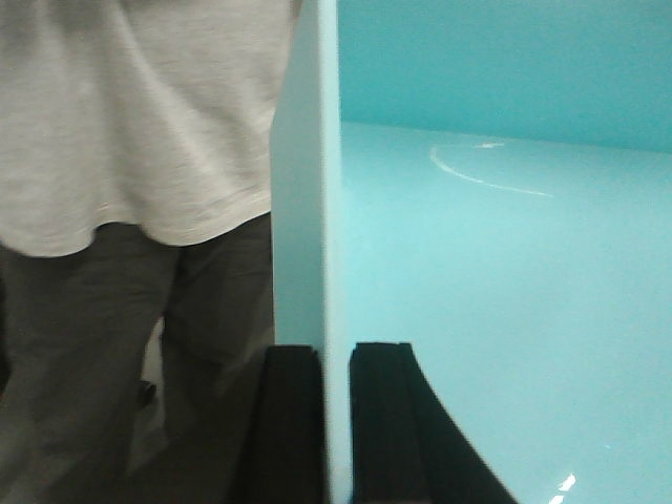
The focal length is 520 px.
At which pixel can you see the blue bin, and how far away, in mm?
[504,272], 228 mm

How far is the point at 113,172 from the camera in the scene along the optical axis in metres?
0.489

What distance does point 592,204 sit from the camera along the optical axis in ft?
0.801

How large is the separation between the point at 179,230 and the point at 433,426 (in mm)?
487

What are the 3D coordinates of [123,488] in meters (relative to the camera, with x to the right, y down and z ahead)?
(-0.025, 0.033, 0.066)

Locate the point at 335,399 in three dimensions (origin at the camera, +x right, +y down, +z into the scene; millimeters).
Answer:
(2, 30, 91)

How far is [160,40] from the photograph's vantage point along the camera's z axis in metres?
0.434

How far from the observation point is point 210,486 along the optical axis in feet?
0.216

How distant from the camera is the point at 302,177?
0.152m

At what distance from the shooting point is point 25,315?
56.4 cm

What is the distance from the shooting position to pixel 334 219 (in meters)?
0.114

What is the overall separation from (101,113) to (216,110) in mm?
101

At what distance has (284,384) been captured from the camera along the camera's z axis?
9.5cm

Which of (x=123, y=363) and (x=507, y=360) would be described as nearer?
(x=507, y=360)

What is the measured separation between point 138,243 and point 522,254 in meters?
0.435

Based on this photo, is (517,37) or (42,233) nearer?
(517,37)

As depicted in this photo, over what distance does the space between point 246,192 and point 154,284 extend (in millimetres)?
159
